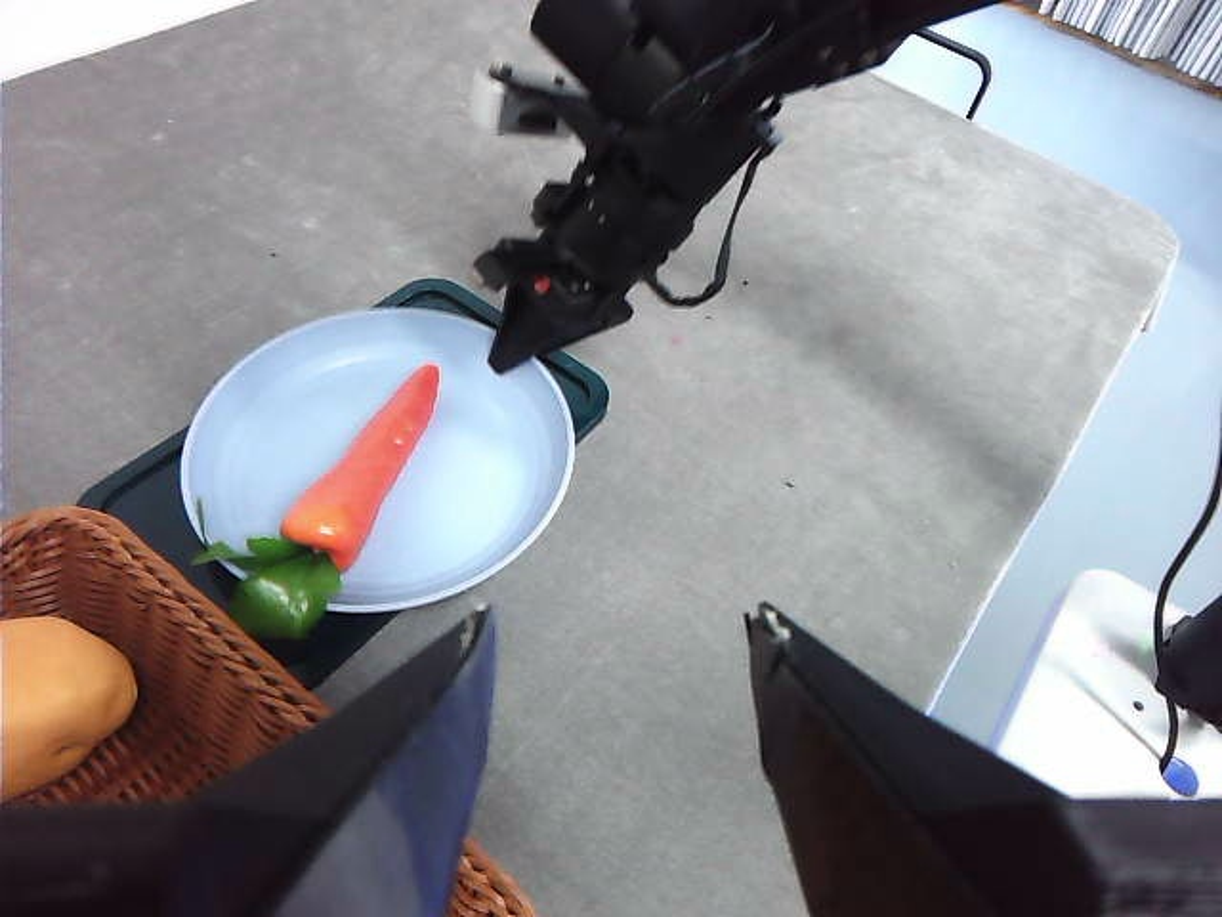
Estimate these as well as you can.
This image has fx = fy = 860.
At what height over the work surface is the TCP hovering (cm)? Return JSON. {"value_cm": 28.4}
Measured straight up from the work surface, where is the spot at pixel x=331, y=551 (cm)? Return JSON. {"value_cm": 3.7}
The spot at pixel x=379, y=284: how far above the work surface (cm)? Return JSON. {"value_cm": 0.0}
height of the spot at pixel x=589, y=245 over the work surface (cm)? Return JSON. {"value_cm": 12.6}
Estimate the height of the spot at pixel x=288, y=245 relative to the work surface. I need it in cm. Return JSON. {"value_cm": 0.0}
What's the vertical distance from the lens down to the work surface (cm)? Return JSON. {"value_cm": 40.3}
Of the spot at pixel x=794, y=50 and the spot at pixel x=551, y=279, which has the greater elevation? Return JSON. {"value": "spot at pixel x=794, y=50"}
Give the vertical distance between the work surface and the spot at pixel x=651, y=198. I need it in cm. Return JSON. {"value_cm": 15.8}
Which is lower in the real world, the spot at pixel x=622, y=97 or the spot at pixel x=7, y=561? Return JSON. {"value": "spot at pixel x=7, y=561"}
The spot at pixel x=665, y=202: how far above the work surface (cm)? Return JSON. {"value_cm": 15.6}
